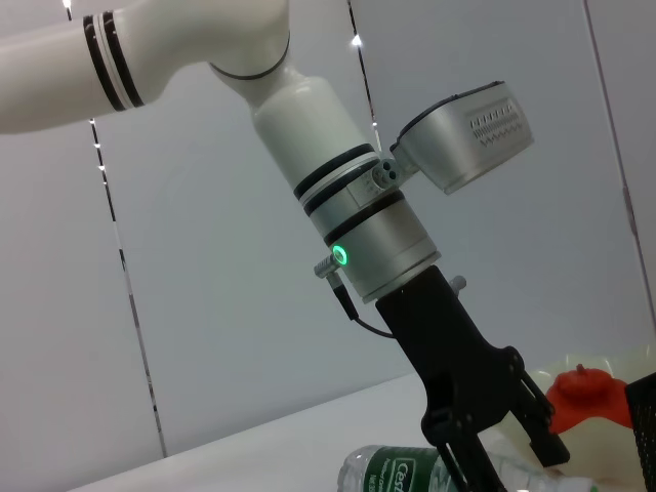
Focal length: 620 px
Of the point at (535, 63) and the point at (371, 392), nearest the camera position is the point at (535, 63).
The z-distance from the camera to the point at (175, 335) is 0.840 meters.
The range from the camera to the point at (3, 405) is 0.758 meters.
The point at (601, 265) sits 0.653 meters from the camera.
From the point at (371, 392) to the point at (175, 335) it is 0.288 meters.
